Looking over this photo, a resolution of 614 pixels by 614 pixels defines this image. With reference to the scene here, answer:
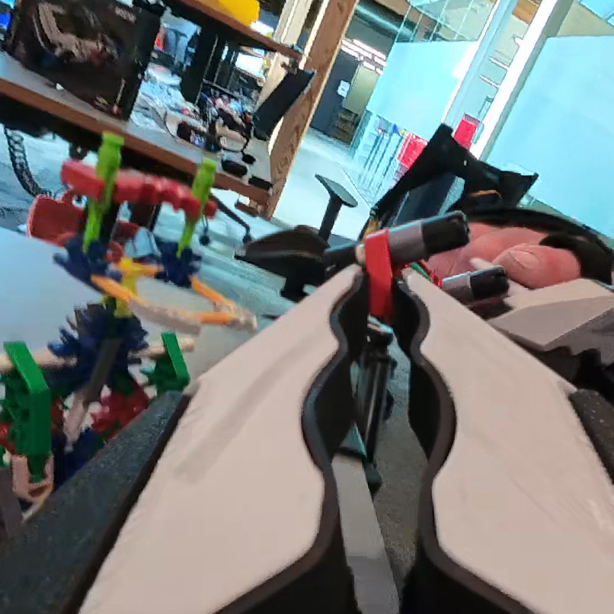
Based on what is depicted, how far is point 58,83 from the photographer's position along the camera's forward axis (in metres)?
1.752

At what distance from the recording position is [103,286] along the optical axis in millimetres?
202

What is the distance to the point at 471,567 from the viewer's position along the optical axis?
0.065 meters

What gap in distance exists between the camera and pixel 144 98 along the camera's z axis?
1.883m

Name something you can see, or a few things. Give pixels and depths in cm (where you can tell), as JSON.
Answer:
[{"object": "multicoloured rod-and-connector build", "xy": [102, 320], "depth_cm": 22.6}, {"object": "small red connector", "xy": [377, 274]}]
